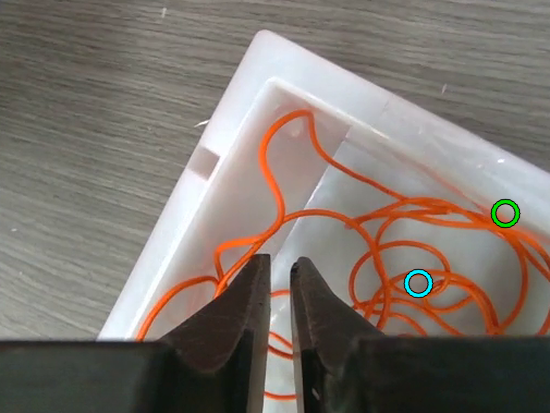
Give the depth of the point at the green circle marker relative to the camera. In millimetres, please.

94 mm

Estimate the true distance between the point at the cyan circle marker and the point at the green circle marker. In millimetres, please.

77 mm

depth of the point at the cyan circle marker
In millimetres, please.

166 mm

